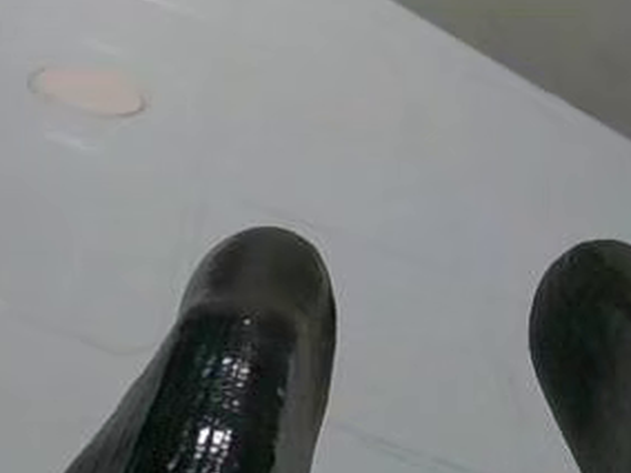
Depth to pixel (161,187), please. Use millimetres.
371
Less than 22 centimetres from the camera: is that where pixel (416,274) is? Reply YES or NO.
NO
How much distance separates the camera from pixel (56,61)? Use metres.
0.449
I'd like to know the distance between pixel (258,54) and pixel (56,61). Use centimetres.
13.6
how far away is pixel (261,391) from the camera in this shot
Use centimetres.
6.8
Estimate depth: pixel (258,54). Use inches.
21.5
